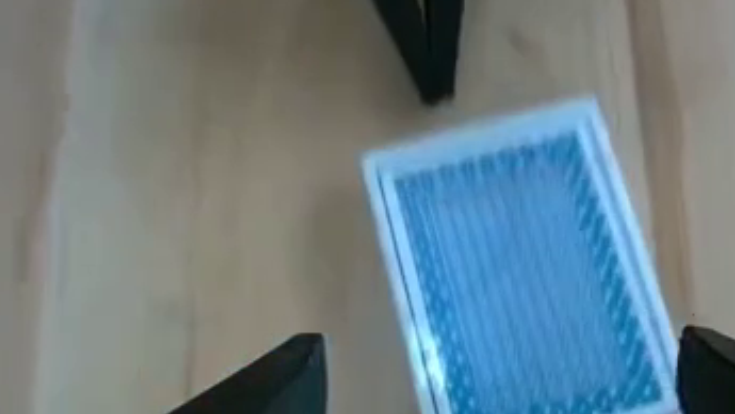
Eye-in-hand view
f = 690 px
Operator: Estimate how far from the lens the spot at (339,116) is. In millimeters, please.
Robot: 220 mm
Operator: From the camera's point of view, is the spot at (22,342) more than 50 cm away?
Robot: no
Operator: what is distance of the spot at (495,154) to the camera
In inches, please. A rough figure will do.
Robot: 8 in
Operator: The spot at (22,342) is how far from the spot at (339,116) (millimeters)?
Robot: 116 mm
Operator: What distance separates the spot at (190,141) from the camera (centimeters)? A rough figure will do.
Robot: 23 cm
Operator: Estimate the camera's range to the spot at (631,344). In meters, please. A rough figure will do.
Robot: 0.18 m
